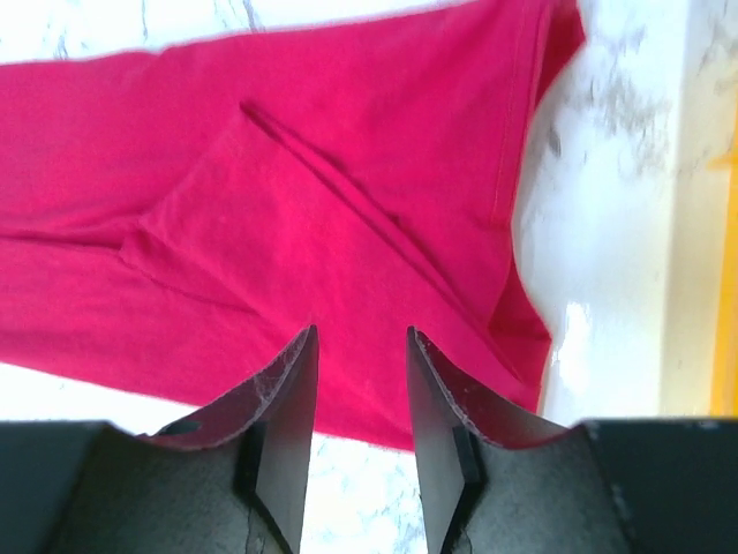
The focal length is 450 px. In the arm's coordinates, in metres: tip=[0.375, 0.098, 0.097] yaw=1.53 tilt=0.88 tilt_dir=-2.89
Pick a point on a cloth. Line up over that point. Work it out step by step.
Cloth: at (290, 197)
Where the gripper would land: (410, 317)
Gap right in the picture ≈ -0.064 m
Gap up in the picture ≈ 0.059 m
Picture right, in the arm's axes = (cos(yaw), sin(yaw)) = (cos(1.53), sin(1.53)) = (0.041, 0.999)
Picture up, in the arm's axes = (-sin(yaw), cos(yaw)) = (-0.999, 0.041)
Move = gap right · picture right + gap up · picture up = -0.064 · (0.041, 0.999) + 0.059 · (-0.999, 0.041) = (-0.062, -0.062) m
Target = tip + move = (0.375, 0.098) + (-0.062, -0.062) = (0.313, 0.036) m
Distance to move = √((-0.062)² + (-0.062)²) = 0.088 m
Already lined up (within 0.02 m)? 0.088 ≥ 0.02, so no
